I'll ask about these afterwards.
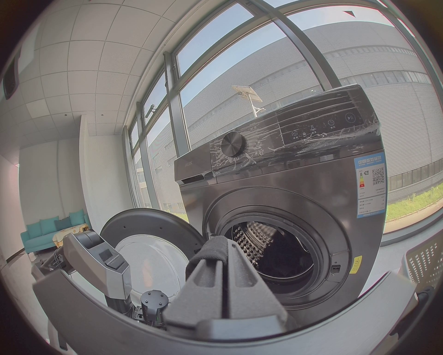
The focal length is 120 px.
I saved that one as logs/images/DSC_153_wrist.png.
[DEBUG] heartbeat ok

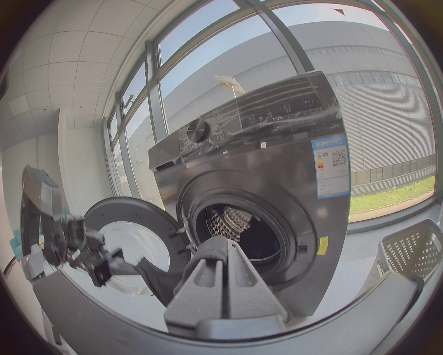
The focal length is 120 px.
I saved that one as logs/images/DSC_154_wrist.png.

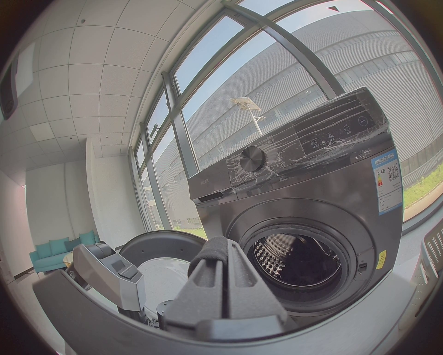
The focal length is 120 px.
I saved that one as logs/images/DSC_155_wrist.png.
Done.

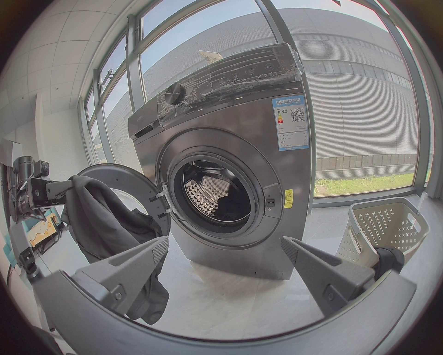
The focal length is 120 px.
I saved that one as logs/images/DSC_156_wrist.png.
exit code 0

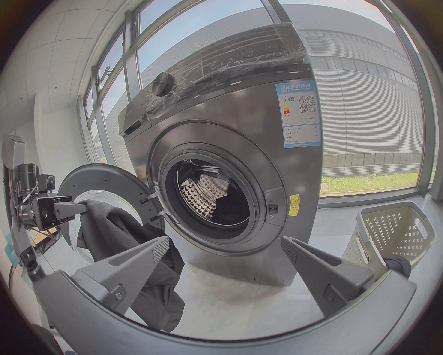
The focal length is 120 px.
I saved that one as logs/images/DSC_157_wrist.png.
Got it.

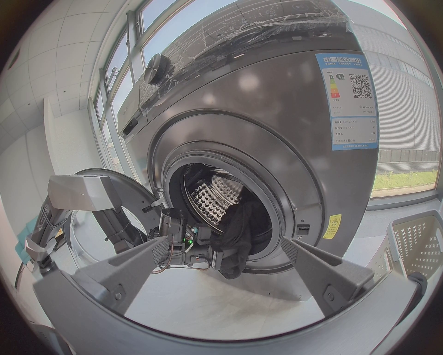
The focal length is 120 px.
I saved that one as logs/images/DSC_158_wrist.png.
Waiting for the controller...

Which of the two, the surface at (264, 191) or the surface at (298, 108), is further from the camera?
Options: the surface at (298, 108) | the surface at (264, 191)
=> the surface at (264, 191)
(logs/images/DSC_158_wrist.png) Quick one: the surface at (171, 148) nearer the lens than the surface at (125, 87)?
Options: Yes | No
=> Yes
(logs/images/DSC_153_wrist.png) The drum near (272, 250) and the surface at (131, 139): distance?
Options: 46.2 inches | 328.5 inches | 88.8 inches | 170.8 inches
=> 170.8 inches
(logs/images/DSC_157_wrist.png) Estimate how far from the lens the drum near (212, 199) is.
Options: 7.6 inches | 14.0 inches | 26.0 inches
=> 26.0 inches
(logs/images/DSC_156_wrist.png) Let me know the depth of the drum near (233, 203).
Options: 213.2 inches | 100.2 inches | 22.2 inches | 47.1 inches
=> 22.2 inches
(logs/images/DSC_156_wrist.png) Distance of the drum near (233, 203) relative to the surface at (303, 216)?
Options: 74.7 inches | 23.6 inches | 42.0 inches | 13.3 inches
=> 13.3 inches
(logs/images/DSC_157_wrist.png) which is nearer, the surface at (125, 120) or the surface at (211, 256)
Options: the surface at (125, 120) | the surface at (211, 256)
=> the surface at (125, 120)
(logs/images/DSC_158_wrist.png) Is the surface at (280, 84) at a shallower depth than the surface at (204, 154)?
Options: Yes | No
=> Yes
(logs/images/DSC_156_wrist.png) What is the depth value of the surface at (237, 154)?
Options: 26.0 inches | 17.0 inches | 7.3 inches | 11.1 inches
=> 11.1 inches
